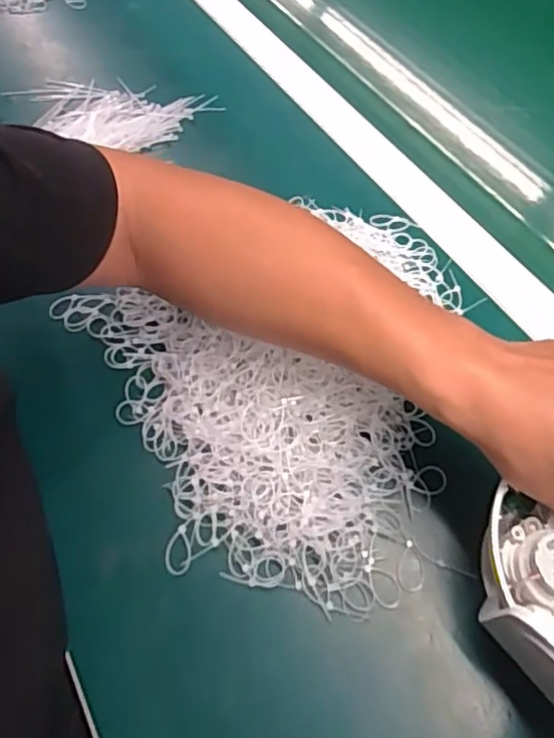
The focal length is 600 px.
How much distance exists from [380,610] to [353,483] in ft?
0.211

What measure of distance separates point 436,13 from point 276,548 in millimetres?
752

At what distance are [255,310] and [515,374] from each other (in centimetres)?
13.9

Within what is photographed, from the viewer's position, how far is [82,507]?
0.416 meters

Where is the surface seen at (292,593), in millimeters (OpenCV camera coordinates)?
(10, 116, 390)

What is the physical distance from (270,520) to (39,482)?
0.151 meters

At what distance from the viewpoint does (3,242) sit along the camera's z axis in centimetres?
29.1

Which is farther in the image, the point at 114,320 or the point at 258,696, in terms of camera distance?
the point at 114,320

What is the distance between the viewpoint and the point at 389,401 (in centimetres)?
41.2

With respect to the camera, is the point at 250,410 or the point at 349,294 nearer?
the point at 349,294

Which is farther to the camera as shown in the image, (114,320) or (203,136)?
(203,136)

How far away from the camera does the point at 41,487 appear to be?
421 mm

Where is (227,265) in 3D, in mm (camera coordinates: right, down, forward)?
(-27, -60, 332)

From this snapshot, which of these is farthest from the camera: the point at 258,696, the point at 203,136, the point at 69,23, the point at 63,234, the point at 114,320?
the point at 69,23

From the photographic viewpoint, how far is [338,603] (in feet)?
1.264

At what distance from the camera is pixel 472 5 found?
0.733 m

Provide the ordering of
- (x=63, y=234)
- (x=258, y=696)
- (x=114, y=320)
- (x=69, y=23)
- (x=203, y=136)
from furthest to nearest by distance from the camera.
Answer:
(x=69, y=23)
(x=203, y=136)
(x=114, y=320)
(x=258, y=696)
(x=63, y=234)

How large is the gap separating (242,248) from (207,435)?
0.132 meters

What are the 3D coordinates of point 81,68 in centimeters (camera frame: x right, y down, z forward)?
(-21.1, -31.9, 58.5)

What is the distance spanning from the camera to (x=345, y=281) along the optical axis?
0.319 metres

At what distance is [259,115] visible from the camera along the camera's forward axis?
1.768 feet

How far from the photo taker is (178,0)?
599 mm

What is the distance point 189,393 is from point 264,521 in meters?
0.090
